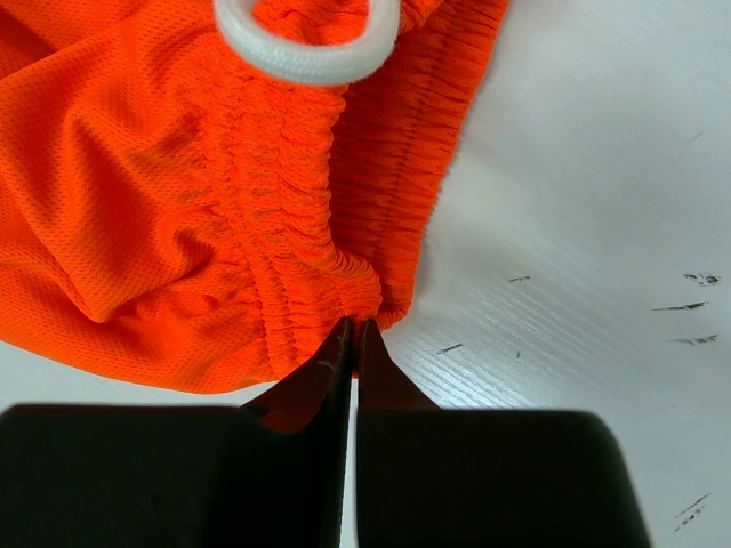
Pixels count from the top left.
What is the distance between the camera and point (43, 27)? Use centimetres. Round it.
Around 15 centimetres
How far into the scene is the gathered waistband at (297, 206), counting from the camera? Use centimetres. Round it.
Around 13 centimetres
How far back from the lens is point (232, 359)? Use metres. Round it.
Around 0.16 metres
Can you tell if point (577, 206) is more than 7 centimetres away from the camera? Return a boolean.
True
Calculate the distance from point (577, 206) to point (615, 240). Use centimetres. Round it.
Around 2 centimetres
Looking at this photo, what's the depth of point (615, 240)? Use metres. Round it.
Around 0.15 metres
